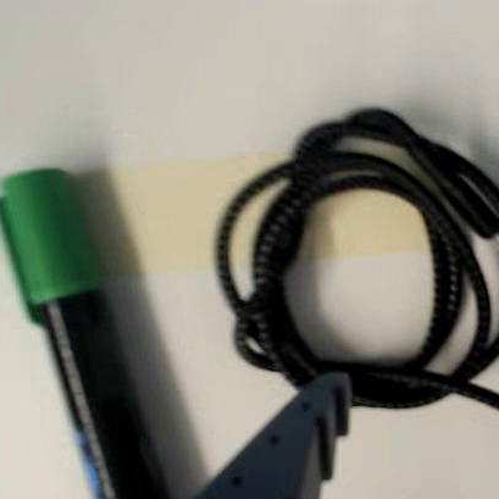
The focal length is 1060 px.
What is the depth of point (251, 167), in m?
0.267
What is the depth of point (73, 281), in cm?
25.7
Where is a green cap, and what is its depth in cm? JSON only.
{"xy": [45, 239], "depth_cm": 25.5}
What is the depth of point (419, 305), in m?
0.265
